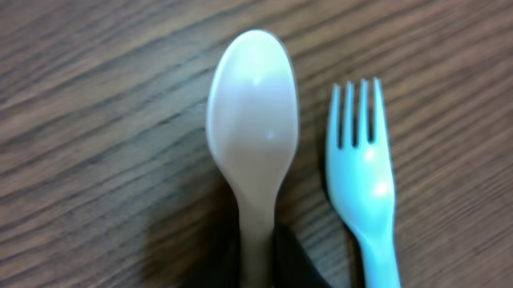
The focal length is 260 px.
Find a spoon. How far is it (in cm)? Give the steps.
Location: (253, 105)
Opposite edges: (214, 158), (292, 158)
Apparent size = 292 - 214 = 78 px
Actual size ≈ 2.7 cm
Depth = focal length × actual size / apparent size = 260 × 2.7 / 78 = 9.0 cm
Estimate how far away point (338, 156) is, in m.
0.097
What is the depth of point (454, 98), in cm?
10.6
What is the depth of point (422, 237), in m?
0.106
